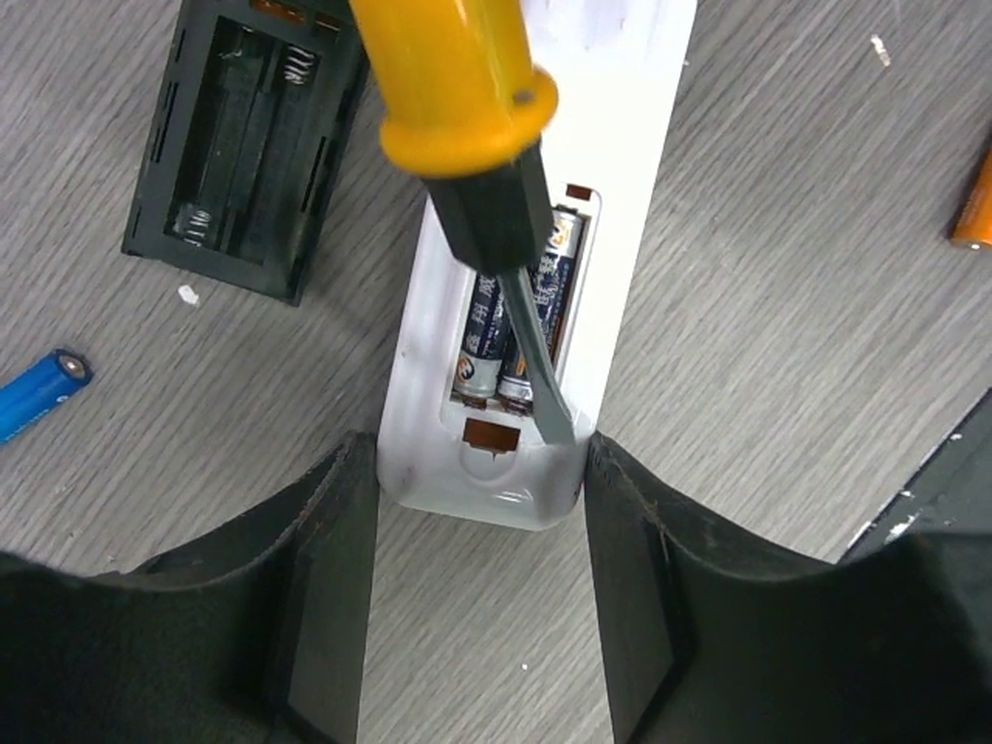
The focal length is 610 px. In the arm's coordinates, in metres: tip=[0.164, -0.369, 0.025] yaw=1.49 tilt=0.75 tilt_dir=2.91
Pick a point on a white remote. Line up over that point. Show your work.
White remote: pixel (634, 188)
Spot straight below the gripper: (483, 449)
Offset right in the picture ≈ 0.031 m
Offset up in the picture ≈ 0.061 m
Picture right, in the arm's axes = (cos(yaw), sin(yaw)) = (cos(1.49), sin(1.49)) = (0.081, 0.997)
Picture up, in the arm's axes = (-sin(yaw), cos(yaw)) = (-0.997, 0.081)
Move = offset right × picture right + offset up × picture up = 0.031 × (0.081, 0.997) + 0.061 × (-0.997, 0.081) = (-0.058, 0.036) m
New position = tip + move = (0.164, -0.369) + (-0.058, 0.036) = (0.106, -0.333) m
Distance to move = √((-0.058)² + 0.036²) = 0.068 m
Lined up before moving (within 0.02 m)? 0.068 ≥ 0.02, so no
